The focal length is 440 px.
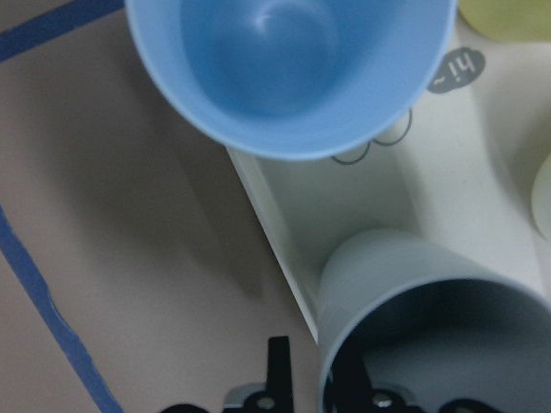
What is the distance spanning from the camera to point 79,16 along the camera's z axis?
0.579 ft

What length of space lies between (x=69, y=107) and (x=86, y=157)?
0.071 ft

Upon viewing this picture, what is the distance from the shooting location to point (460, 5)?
0.182m

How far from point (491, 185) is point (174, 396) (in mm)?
183

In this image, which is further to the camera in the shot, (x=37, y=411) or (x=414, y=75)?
(x=37, y=411)

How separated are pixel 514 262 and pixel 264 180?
0.128m

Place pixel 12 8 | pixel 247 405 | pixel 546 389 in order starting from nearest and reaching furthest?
1. pixel 247 405
2. pixel 546 389
3. pixel 12 8

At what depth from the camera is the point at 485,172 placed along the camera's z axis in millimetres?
202

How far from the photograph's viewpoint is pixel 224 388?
0.221m

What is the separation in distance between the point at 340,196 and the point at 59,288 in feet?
0.443

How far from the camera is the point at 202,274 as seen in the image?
0.679 ft

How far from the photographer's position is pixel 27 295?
20.3 cm

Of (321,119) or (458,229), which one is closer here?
(321,119)

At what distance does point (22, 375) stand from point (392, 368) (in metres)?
0.172

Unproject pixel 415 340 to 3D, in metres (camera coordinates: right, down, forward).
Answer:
(0.063, 0.060, 0.197)

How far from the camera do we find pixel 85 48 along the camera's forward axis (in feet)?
0.588

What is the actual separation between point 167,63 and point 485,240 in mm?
165

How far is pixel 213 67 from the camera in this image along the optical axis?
18.2 cm

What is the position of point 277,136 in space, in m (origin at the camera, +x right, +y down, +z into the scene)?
(0.001, -0.022, 0.137)

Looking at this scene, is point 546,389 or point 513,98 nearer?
point 546,389

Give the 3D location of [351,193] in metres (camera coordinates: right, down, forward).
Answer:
(0.035, -0.006, 0.201)

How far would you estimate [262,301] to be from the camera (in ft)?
0.694

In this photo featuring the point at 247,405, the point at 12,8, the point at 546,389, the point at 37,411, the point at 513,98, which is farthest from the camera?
the point at 37,411
